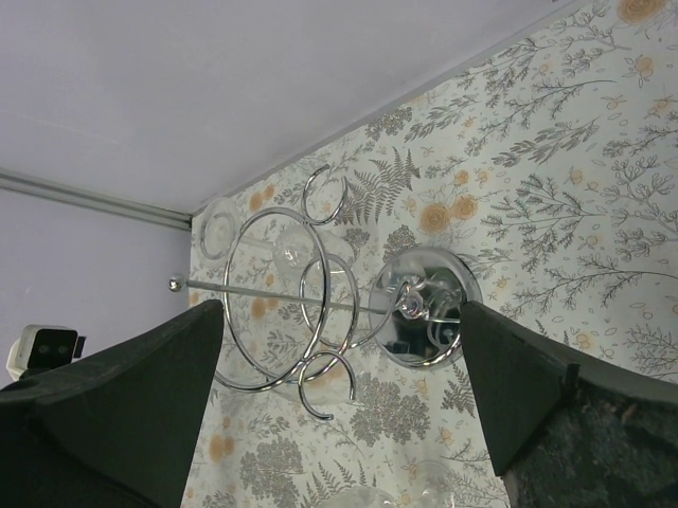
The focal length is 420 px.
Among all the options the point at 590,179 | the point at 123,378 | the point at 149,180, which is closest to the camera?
the point at 123,378

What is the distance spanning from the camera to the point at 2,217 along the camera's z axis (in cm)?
72.7

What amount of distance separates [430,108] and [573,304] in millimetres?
305

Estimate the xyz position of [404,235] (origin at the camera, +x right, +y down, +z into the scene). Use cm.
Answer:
(8.0, -3.0, 54.1)

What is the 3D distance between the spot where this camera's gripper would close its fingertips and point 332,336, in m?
0.456

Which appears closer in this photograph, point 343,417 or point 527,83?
point 527,83

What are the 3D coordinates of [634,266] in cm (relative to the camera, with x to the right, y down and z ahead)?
(26.1, 0.7, 36.7)

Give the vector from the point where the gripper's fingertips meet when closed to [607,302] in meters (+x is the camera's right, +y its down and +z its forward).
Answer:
(0.244, 0.021, 0.227)

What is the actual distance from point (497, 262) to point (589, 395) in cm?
40.1

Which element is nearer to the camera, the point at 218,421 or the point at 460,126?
the point at 460,126

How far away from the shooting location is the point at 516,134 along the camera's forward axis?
46.2cm

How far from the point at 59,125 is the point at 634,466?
75.2cm

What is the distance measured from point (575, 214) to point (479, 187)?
110 mm

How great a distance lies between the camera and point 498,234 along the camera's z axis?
1.498 feet

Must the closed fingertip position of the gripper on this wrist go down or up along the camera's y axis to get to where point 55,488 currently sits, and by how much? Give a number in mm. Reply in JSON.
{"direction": "down", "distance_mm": 19}

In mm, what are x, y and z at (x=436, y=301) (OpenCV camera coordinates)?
(107, 48, 470)

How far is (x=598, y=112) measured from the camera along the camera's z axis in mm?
409

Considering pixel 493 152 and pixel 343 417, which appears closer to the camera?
pixel 493 152

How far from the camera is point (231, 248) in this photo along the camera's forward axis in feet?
1.239

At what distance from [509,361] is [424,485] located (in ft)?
1.406

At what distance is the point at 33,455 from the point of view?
6.0 cm

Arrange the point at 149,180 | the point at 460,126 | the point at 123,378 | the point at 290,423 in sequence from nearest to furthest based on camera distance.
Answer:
the point at 123,378, the point at 460,126, the point at 290,423, the point at 149,180

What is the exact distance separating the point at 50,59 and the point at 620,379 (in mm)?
630

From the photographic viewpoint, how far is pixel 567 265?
15.94 inches

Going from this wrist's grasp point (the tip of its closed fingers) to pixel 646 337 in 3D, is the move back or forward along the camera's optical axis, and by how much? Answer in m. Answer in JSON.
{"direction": "forward", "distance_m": 0.204}

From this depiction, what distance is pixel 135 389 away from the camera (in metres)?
0.088

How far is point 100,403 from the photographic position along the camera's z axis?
7.6 cm
